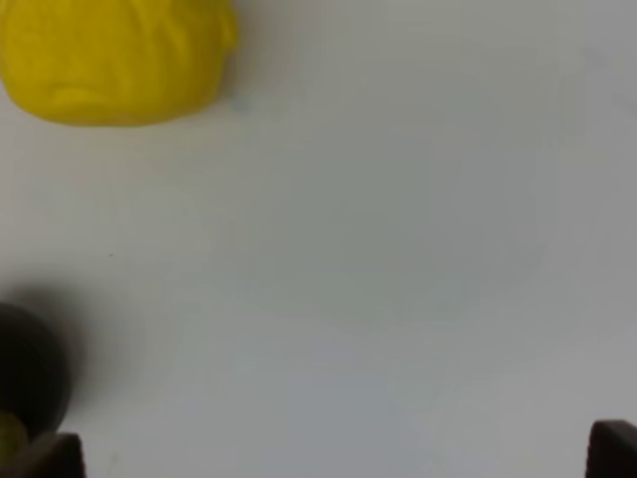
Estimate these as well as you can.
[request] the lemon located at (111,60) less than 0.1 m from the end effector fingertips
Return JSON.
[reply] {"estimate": false}
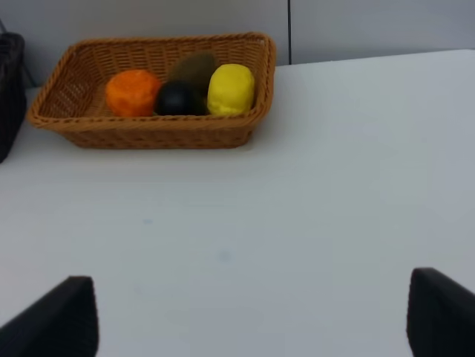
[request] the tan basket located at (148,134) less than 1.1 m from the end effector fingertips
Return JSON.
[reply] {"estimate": true}
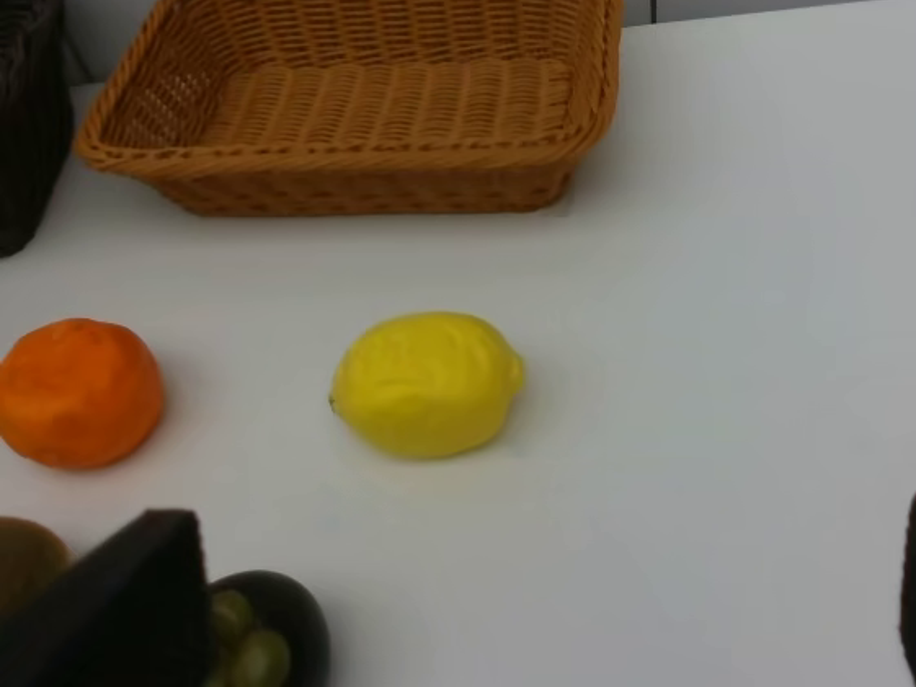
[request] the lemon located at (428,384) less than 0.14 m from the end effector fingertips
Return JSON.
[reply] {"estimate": false}
